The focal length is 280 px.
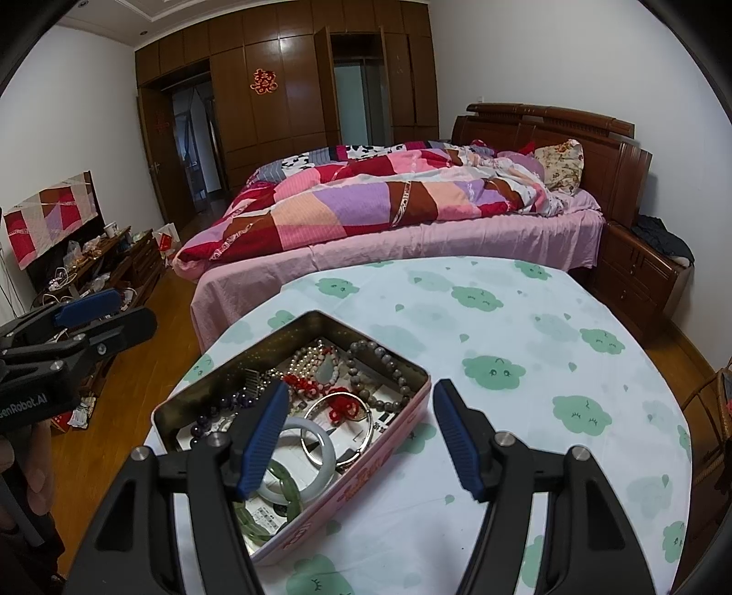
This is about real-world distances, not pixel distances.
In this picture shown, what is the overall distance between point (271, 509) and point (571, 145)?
76.28 inches

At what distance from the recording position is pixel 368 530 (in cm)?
15.3

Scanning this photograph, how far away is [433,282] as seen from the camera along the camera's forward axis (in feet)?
1.230

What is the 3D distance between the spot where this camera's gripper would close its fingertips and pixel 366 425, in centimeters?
11.0

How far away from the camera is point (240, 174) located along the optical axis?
9.013ft

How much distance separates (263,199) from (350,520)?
3.974 feet

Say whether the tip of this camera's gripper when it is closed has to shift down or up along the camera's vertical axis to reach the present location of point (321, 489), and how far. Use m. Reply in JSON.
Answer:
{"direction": "down", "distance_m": 0.087}

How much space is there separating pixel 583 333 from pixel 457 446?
0.302 metres

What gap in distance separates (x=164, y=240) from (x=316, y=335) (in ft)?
9.274

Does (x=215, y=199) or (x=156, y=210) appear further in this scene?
(x=215, y=199)

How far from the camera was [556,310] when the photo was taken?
0.299 meters

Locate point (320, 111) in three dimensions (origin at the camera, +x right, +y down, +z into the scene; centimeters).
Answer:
(-40.9, -225.7, 254.4)

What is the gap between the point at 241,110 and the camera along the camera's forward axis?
7.478 ft

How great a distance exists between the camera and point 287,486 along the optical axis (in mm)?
150

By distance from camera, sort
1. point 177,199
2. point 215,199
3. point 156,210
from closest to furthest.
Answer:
point 156,210 → point 177,199 → point 215,199

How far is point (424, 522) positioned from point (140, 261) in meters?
2.234

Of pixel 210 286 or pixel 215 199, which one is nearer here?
pixel 210 286

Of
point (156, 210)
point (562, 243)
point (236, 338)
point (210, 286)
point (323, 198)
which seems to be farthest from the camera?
point (156, 210)

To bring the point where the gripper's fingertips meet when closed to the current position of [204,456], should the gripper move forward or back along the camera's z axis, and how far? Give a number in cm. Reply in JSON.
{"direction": "back", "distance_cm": 6.5}

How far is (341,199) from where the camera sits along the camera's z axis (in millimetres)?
875

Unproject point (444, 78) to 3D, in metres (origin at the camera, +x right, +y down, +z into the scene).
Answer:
(1.023, -2.762, 2.329)

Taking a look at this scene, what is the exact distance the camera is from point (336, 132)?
2.546 metres

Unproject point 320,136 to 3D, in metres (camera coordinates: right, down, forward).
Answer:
(-0.419, -2.003, 2.718)

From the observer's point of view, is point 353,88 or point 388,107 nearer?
point 388,107

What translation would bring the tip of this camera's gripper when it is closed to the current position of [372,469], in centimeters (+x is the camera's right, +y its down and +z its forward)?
(0.9, 7.5, 4.8)

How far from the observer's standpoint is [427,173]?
41.84 inches

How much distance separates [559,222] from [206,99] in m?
4.784
